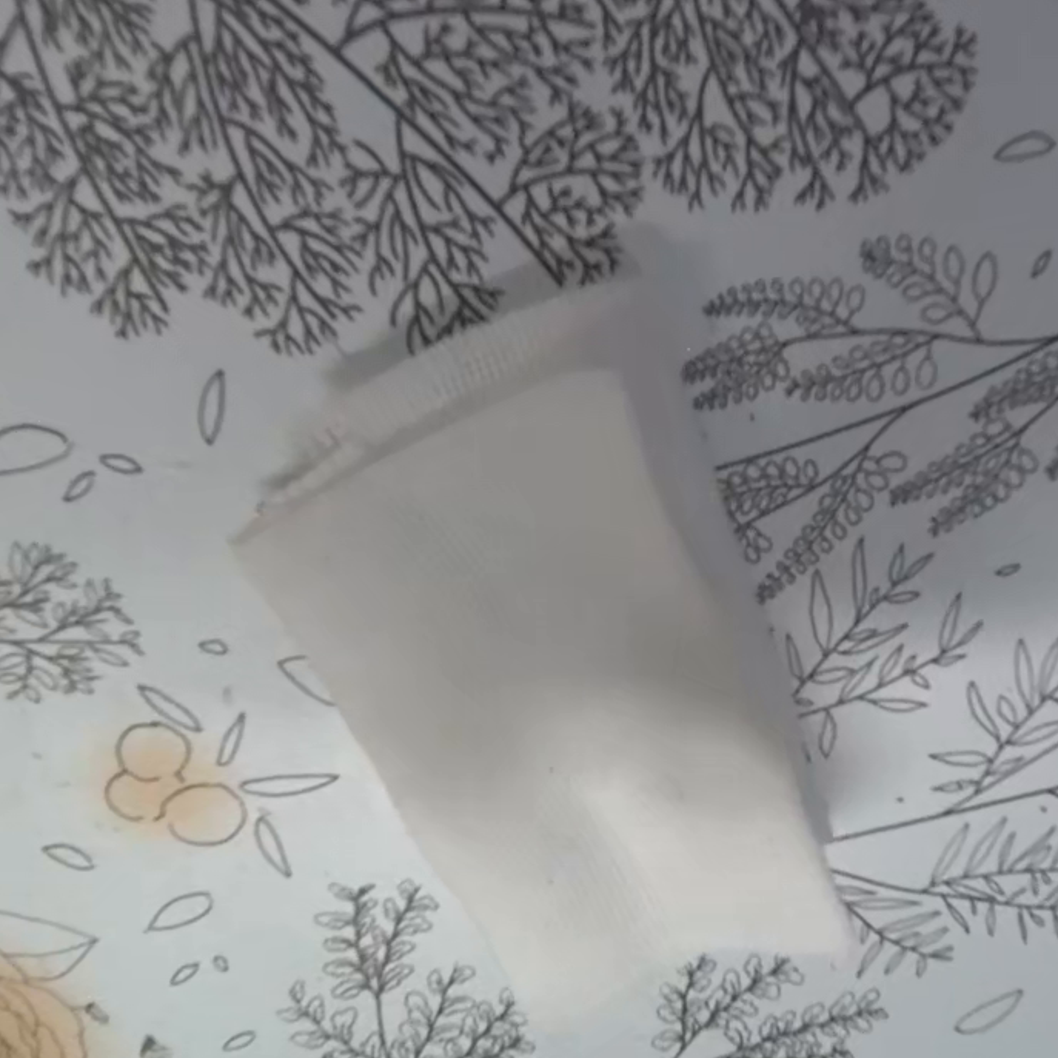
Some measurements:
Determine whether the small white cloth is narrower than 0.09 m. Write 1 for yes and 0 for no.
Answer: 1
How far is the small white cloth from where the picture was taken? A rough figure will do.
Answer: Along the camera's viewing axis, the small white cloth is 0.12 m out.
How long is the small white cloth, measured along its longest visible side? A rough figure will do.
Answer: In the real world, the longest dimension of the small white cloth is about 0.09 m.
